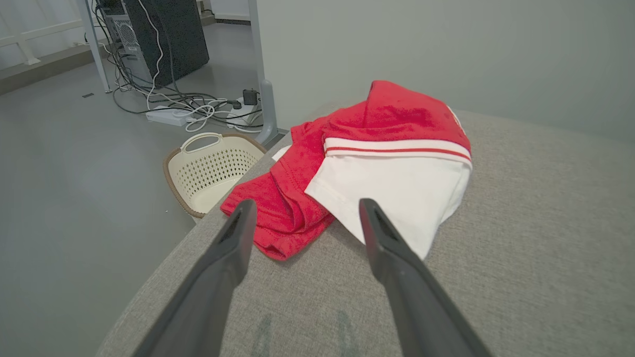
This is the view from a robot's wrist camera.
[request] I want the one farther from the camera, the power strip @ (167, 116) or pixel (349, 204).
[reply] The power strip @ (167, 116) lies farther out.
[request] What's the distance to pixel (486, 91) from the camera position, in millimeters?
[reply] Roughly 595 mm from the viewpoint.
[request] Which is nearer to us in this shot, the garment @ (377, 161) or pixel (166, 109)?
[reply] The garment @ (377, 161), by the look of it.
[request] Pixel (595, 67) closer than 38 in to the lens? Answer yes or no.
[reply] Yes.
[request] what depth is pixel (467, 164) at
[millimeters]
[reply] 206 mm.
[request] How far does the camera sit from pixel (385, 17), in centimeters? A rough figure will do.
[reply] About 59 cm from the camera.
